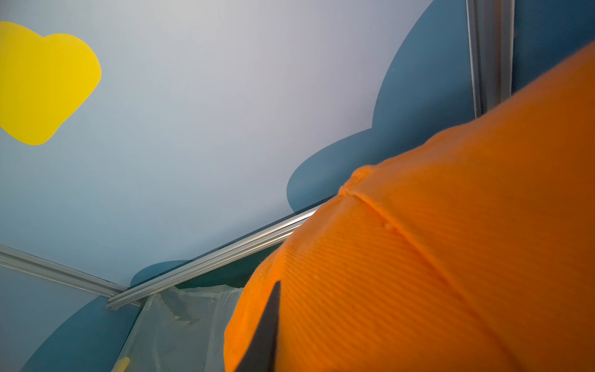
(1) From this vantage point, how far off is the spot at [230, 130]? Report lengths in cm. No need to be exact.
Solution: 37cm.
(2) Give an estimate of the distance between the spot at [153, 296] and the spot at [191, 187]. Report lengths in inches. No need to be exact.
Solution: 18in.
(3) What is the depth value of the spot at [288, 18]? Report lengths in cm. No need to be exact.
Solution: 27cm.
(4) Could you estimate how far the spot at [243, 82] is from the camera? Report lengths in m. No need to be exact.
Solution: 0.32m.
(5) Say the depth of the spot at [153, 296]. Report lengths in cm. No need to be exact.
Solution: 68cm.
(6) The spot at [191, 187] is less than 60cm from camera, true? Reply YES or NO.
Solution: YES.
